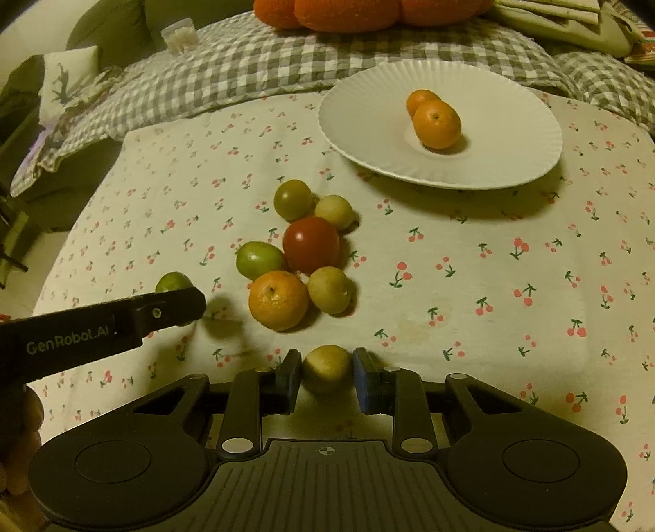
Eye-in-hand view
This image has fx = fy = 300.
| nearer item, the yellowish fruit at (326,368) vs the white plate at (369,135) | yellowish fruit |
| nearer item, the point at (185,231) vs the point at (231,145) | point at (185,231) |
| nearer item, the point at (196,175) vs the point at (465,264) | point at (465,264) |
